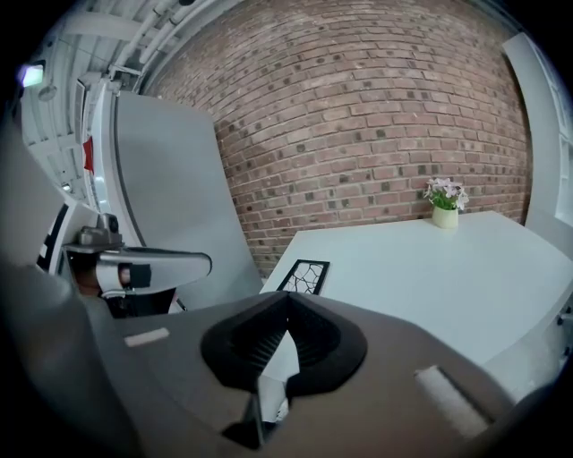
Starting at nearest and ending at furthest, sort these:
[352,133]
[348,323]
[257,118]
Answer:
[348,323]
[352,133]
[257,118]

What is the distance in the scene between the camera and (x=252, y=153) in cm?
64.0

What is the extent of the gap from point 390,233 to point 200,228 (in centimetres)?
76.4

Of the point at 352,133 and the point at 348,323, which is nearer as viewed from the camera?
the point at 348,323

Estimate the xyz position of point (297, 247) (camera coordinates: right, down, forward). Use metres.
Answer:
(0.035, 0.086, 0.549)

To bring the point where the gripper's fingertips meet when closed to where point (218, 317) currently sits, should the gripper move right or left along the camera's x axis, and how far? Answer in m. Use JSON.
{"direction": "left", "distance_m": 0.029}

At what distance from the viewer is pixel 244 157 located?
2.165 feet

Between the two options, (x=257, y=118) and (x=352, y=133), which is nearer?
(x=352, y=133)

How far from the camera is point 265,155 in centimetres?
62.4

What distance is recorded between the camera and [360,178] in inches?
21.22

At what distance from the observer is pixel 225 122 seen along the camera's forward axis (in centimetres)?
60.5

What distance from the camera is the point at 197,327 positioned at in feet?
0.14

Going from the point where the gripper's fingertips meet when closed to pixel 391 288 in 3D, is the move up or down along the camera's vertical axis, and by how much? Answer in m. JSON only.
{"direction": "down", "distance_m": 0.091}

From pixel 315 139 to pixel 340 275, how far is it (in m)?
0.55

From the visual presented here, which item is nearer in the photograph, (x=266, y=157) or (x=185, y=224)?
(x=185, y=224)

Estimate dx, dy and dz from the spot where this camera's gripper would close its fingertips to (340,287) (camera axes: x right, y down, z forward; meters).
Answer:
(0.134, 0.098, 0.199)

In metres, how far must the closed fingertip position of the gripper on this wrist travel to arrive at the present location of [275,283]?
0.29

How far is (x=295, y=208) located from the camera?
2.263ft

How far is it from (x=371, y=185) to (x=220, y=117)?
34.62 inches

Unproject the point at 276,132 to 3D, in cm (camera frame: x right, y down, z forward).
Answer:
(-6.1, -44.6, 56.5)

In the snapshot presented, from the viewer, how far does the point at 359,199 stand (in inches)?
22.59

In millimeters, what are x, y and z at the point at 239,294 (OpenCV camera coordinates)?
(-268, 370, 662)

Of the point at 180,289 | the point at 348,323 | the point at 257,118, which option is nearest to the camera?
the point at 348,323

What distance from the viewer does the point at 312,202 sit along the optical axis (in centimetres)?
65.0

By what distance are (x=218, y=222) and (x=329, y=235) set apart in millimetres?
517

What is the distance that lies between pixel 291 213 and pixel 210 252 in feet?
1.42

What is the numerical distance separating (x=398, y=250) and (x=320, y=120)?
0.59 metres
